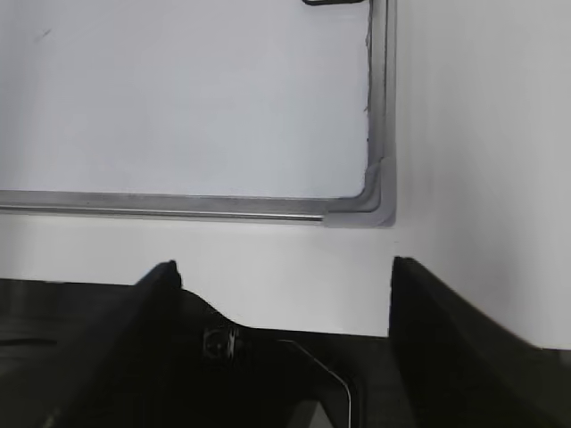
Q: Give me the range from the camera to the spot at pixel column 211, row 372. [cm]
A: 30.5
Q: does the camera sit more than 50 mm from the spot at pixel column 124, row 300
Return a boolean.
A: true
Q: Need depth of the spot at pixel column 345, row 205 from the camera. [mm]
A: 293
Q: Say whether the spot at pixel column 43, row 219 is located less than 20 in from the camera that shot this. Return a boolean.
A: true
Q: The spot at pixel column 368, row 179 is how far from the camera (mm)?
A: 293
